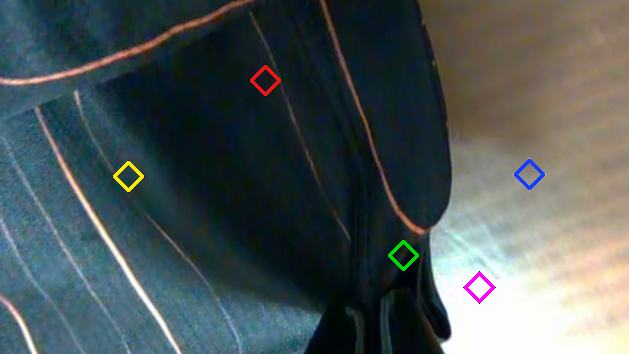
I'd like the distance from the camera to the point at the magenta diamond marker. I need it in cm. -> 9.9 centimetres.
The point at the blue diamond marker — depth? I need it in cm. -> 8.7 centimetres.
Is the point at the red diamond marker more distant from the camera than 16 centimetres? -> No.
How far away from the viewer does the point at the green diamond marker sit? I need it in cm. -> 9.2 centimetres.
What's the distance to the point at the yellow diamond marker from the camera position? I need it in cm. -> 9.2 centimetres.
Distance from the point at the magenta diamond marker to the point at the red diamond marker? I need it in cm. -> 6.1 centimetres.
